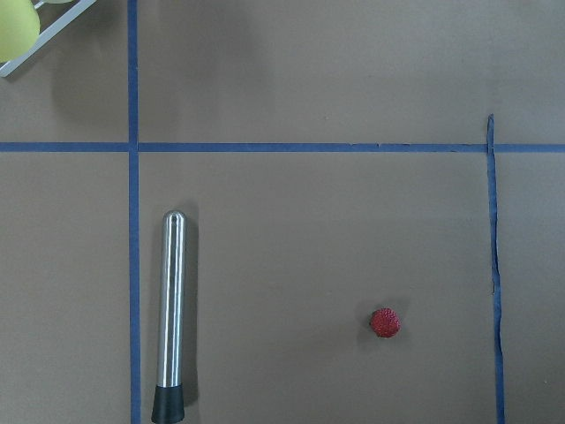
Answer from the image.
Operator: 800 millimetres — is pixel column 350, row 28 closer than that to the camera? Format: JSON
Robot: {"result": true}
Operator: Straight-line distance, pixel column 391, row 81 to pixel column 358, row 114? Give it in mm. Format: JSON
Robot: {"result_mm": 55}
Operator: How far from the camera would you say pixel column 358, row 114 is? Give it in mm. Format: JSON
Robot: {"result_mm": 458}
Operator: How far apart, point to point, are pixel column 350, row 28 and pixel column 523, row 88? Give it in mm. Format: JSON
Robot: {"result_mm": 220}
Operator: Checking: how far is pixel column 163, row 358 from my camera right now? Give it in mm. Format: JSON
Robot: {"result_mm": 405}
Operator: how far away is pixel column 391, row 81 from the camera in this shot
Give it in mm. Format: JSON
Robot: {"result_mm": 465}
